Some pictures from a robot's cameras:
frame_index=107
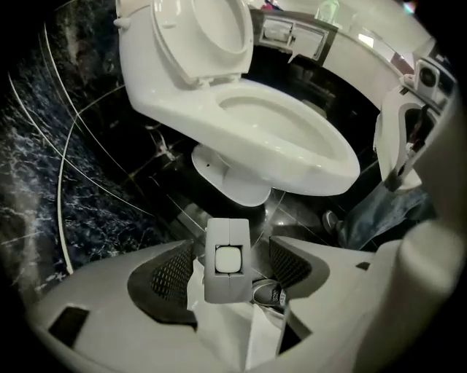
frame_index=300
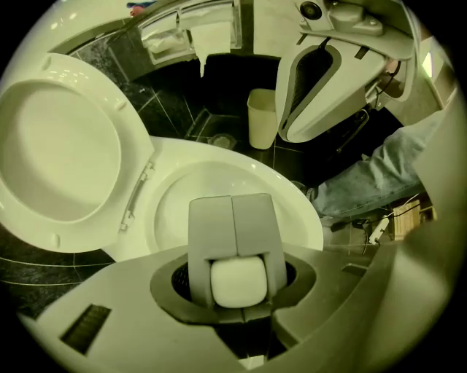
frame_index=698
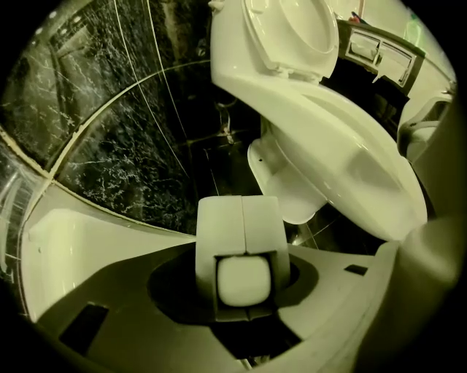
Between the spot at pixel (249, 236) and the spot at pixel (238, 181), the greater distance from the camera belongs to the spot at pixel (238, 181).
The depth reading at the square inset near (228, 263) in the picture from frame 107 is 73 mm.
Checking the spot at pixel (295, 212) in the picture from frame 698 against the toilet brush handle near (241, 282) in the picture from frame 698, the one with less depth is the toilet brush handle near (241, 282) in the picture from frame 698.
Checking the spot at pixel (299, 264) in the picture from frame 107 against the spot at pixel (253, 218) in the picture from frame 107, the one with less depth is the spot at pixel (299, 264) in the picture from frame 107.
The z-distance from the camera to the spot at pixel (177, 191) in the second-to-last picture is 331 mm.
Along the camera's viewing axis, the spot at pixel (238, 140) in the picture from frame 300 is 807 mm out.
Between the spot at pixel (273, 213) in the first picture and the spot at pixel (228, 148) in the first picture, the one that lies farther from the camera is the spot at pixel (273, 213) in the first picture.
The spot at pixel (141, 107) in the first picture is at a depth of 226 mm.
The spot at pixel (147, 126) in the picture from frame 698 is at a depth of 160 mm.
